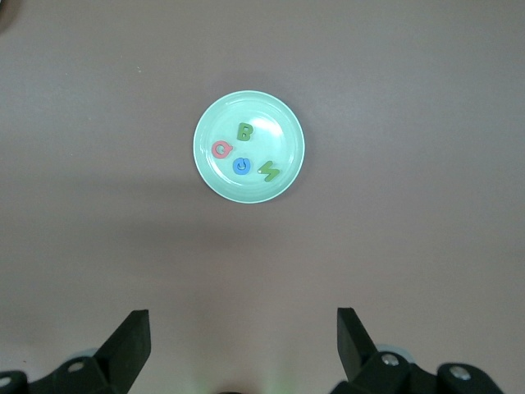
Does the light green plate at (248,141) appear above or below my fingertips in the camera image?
above

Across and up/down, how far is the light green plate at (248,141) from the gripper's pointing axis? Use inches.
0.5 to the left / 4.5 up

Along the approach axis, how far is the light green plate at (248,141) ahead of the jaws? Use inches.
17.1

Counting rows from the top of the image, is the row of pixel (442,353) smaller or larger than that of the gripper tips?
larger

